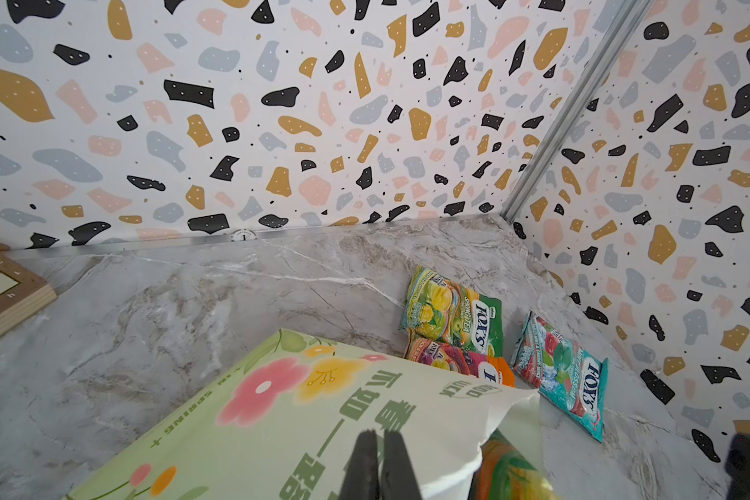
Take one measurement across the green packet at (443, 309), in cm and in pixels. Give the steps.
Actual size ≈ 16.6 cm
Opposite edges: (407, 295), (502, 332)
Size in the image = √((502 - 407)² + (332 - 295)²) = 102 px
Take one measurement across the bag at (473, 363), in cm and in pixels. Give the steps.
Actual size ≈ 15.7 cm
Opposite edges: (409, 345), (513, 375)
Size in the image = √((513 - 409)² + (375 - 345)²) = 108 px
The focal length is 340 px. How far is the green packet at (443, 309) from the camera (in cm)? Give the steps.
Distance from the camera = focal length · actual size / size in the image = 340 · 16.6 / 102 = 55.3 cm
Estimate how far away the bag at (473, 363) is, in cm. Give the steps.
Distance from the camera = focal length · actual size / size in the image = 340 · 15.7 / 108 = 49.4 cm
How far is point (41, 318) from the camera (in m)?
0.380
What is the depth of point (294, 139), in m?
0.501
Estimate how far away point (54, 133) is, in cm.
37.3
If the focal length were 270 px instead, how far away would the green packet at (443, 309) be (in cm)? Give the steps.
Distance from the camera = focal length · actual size / size in the image = 270 · 16.6 / 102 = 43.9 cm
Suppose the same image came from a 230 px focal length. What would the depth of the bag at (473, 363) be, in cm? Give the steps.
Distance from the camera = focal length · actual size / size in the image = 230 · 15.7 / 108 = 33.4 cm
